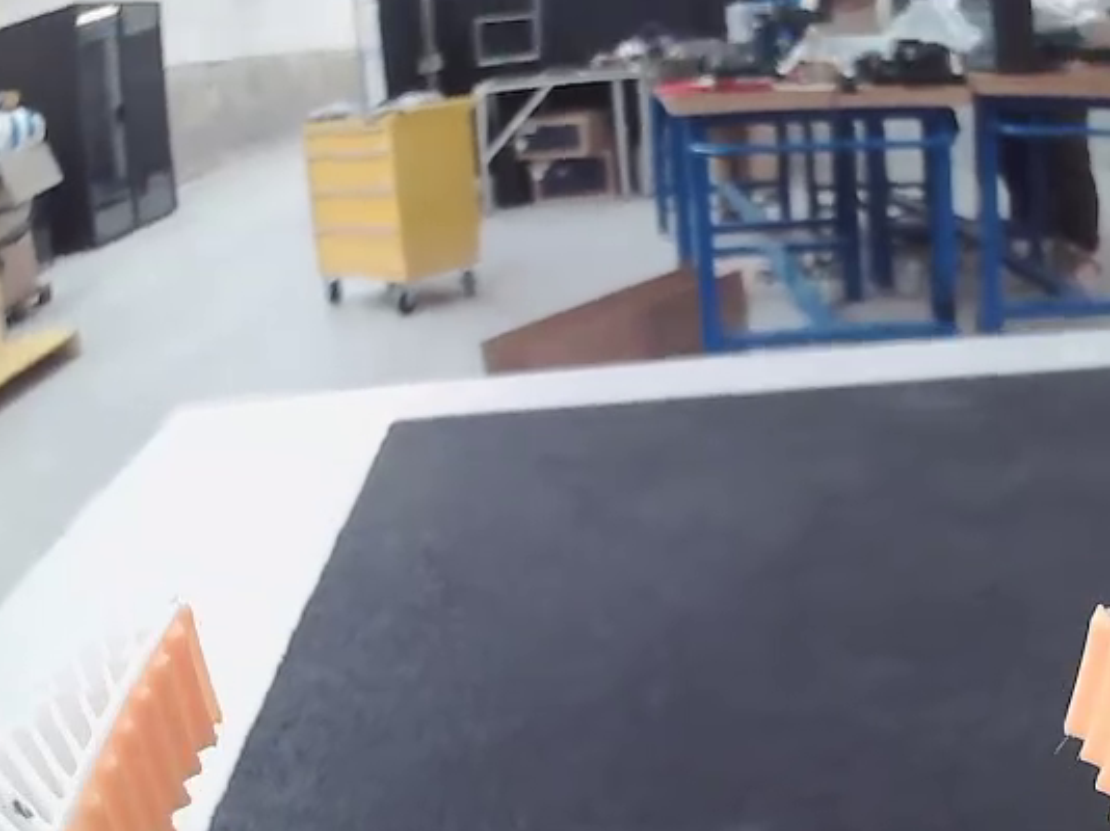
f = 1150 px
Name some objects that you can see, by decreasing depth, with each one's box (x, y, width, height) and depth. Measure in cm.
1. cardboard box: [528, 154, 87, 48], 682.9 cm
2. cardboard box: [516, 110, 95, 52], 673.4 cm
3. yellow drawer cabinet: [306, 98, 174, 216], 441.4 cm
4. blue workbench: [653, 87, 314, 264], 342.7 cm
5. brown wooden board: [482, 270, 264, 104], 318.5 cm

